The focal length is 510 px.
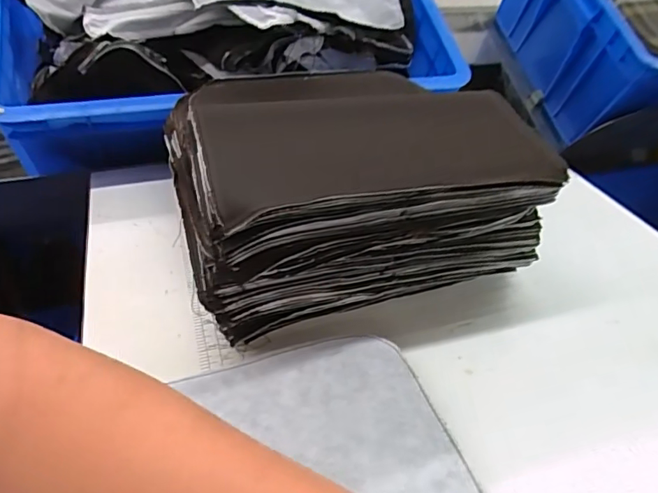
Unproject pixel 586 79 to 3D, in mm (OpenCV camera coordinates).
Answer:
(408, -265, 802)

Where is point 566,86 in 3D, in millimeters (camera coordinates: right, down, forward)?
(396, -266, 845)

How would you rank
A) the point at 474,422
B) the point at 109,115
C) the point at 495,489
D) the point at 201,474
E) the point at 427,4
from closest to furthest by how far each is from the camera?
the point at 201,474, the point at 495,489, the point at 474,422, the point at 109,115, the point at 427,4

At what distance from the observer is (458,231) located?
357mm

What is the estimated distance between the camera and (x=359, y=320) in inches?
15.21

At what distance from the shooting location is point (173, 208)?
502mm

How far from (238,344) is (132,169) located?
295 millimetres

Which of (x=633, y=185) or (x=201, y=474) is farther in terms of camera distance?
(x=633, y=185)

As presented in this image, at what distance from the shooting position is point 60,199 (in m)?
0.556

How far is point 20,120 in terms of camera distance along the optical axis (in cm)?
48.2

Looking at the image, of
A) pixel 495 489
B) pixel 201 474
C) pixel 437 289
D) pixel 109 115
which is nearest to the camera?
pixel 201 474

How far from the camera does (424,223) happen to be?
34.7cm

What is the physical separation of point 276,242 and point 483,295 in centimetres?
19.9

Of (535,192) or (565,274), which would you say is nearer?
(535,192)

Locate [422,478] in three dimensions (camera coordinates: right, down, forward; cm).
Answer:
(5.2, 12.8, 28.0)

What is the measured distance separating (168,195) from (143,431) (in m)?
0.337

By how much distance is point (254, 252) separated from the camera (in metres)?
0.313

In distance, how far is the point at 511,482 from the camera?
11.76 inches

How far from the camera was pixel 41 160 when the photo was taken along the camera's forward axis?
1.755 feet

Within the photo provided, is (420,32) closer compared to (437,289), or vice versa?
(437,289)

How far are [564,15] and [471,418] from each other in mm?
788

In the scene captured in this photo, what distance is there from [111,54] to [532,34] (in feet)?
2.443

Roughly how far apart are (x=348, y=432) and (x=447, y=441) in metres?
0.059
